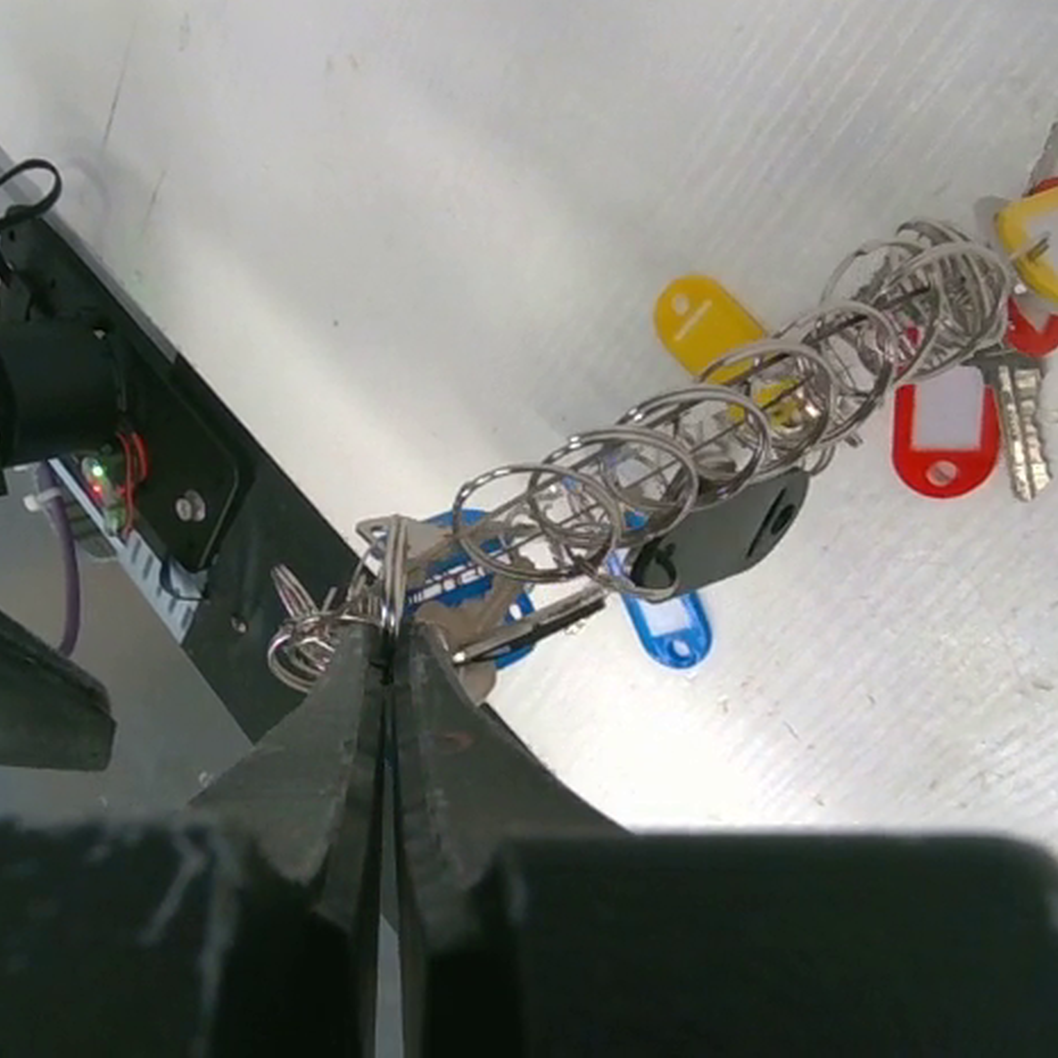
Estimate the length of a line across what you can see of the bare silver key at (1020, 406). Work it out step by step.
Physical span: about 3.3 cm
Edge pixels: (1001, 347), (1046, 483)
Apparent span = sqrt((1046 - 1001)^2 + (483 - 347)^2) = 143 px
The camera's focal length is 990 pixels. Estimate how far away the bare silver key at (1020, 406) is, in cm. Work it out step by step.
Distance = focal length * physical span / apparent span = 990 * 3.3 / 143 = 22.8 cm
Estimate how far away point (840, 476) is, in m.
0.251
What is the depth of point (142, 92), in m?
0.400
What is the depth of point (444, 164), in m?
0.311
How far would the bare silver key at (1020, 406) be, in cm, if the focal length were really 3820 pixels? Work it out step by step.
Distance = focal length * physical span / apparent span = 3820 * 3.3 / 143 = 88.2 cm
